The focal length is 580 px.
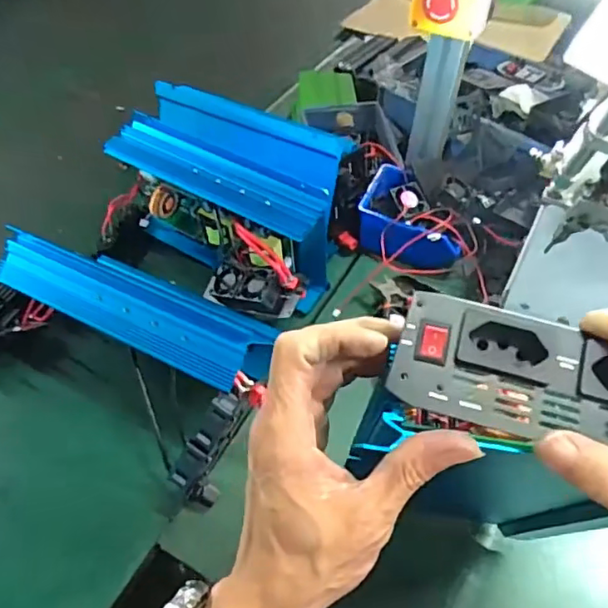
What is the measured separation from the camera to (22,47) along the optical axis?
4.821ft

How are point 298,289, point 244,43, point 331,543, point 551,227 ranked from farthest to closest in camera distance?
point 244,43, point 298,289, point 551,227, point 331,543

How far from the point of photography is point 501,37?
1239 millimetres

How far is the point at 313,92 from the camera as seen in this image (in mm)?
952

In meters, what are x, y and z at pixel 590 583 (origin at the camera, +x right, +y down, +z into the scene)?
(0.240, 0.235, 0.491)

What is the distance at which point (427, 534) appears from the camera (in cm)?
49.5

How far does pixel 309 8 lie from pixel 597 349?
2024 mm

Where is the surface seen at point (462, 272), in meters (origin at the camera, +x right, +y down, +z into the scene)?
(0.197, -0.039, 0.728)

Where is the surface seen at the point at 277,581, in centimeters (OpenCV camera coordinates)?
(-1.2, 12.5, 26.2)

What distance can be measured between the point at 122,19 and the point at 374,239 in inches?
53.87

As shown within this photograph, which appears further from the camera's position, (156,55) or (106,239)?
(156,55)

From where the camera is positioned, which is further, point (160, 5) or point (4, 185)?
point (160, 5)

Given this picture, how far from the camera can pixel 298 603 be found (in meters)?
0.262

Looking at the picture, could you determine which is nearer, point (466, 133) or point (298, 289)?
point (298, 289)

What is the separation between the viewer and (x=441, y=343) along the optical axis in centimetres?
27.1

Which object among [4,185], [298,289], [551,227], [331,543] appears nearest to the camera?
[331,543]

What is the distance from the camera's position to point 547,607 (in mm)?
480

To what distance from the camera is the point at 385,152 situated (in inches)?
31.64

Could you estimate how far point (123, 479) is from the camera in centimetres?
53.5

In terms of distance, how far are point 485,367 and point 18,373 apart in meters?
0.515

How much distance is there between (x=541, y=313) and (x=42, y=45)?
147.1 centimetres

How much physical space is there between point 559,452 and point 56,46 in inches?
66.36

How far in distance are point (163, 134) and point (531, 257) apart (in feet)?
1.367
